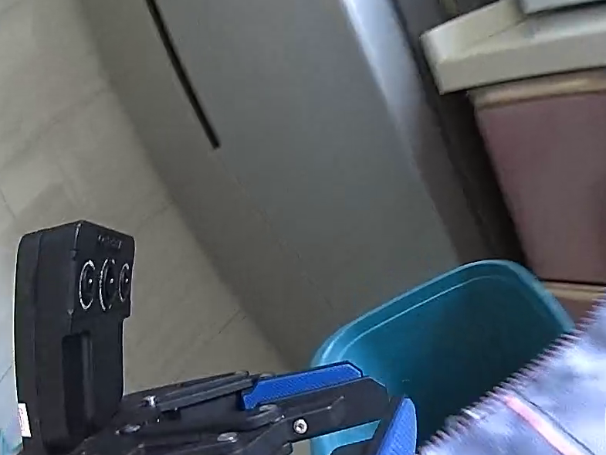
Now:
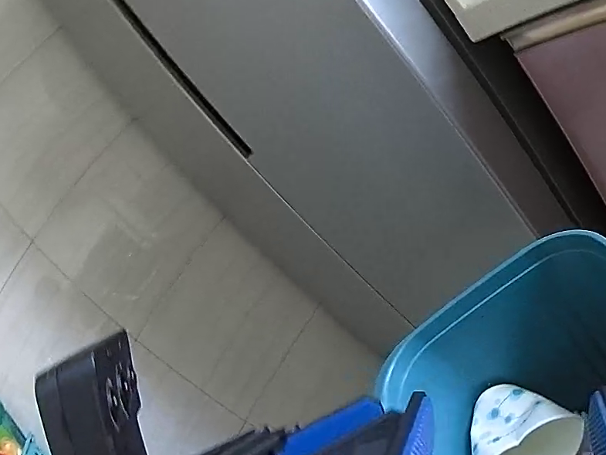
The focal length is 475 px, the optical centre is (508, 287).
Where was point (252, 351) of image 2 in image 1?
[171, 337]
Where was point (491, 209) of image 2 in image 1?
[426, 240]
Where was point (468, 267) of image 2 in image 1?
[394, 291]
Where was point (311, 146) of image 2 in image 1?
[277, 151]
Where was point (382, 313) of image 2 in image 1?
[302, 324]
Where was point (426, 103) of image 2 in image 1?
[391, 135]
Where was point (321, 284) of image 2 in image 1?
[249, 286]
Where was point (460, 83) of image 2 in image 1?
[423, 124]
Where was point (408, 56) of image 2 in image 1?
[386, 92]
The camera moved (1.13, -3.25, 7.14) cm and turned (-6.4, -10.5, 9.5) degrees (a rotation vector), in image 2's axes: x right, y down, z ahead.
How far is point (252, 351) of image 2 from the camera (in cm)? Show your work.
Same point in image 1: (171, 337)
Lens distortion: too large to triangulate
Depth ≈ 122.0 cm
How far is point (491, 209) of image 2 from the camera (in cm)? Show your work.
Same point in image 1: (426, 240)
Lens distortion: small
Corrected for the turn = (426, 240) rotated by (6.4, 10.5, -9.5) degrees = (502, 194)
Shift in y = 194 - 209 = -15 px
Pixels from centre = 194 - 287 = -93 px
Depth = (focal length * move down - pixels from centre * move ahead) / shift = (475 * (-3.25) - (-93) * 7.14) / (-15) = (-1543.75 - (-664.02)) / (-15) = -879.73 / (-15) = 58.6 cm
